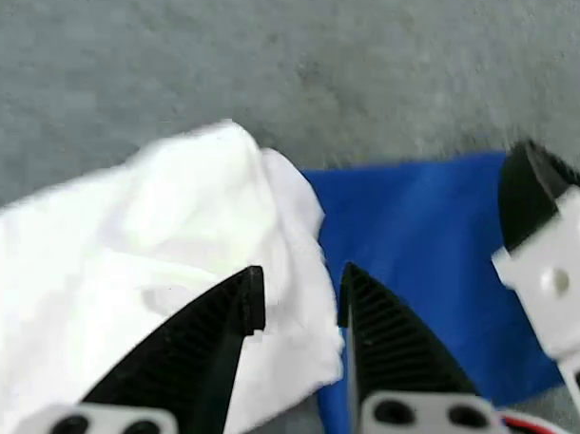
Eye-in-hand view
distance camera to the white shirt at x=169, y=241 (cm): 21.0
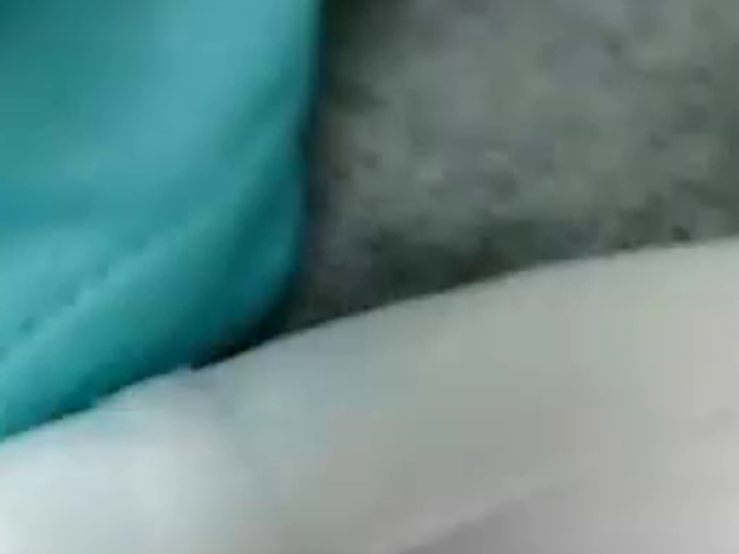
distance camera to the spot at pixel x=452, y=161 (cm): 11.2
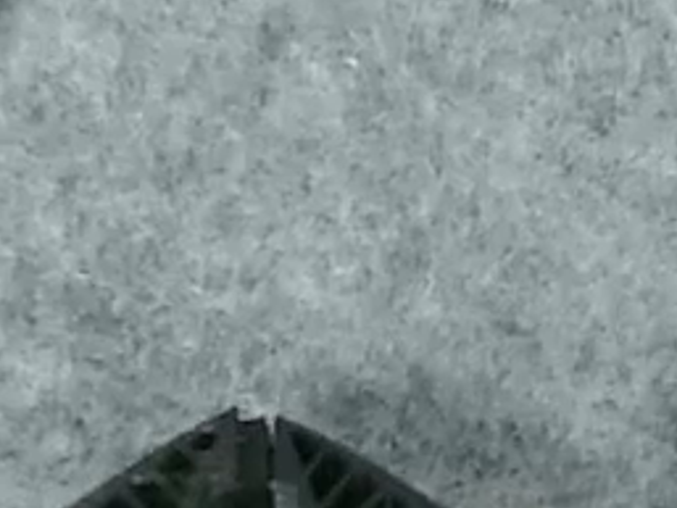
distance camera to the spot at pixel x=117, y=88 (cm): 14.2
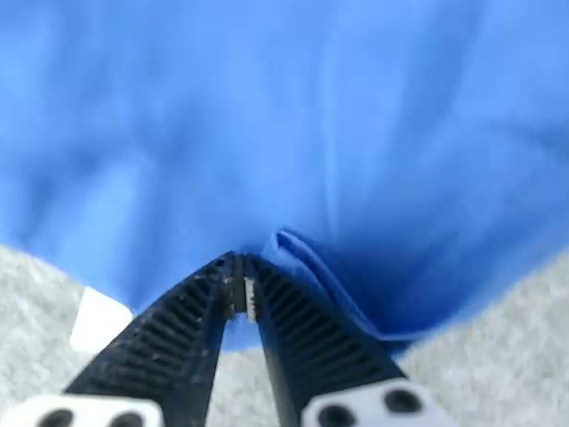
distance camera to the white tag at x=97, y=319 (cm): 16.2
